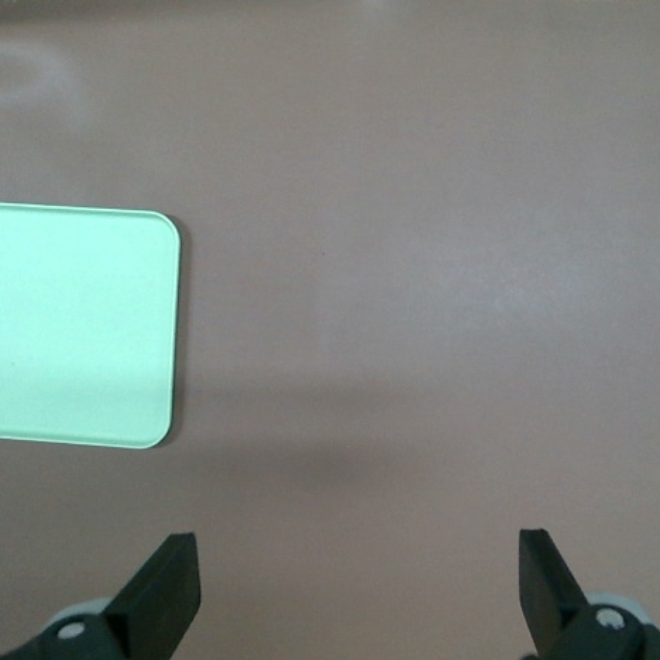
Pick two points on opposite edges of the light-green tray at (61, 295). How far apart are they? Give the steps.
True size ≈ 26.5 cm
Edges: (48, 440), (62, 207)
Size in pixels = √((62 - 48)² + (440 - 207)²) = 233 px
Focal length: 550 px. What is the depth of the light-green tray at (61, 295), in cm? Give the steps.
Depth = focal length · true size / size in pixels = 550 · 26.5 / 233 = 62.6 cm
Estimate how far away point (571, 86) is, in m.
0.588
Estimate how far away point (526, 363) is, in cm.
59.8
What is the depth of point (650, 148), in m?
0.586
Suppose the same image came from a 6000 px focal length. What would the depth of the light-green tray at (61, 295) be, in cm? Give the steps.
Depth = focal length · true size / size in pixels = 6000 · 26.5 / 233 = 682.4 cm
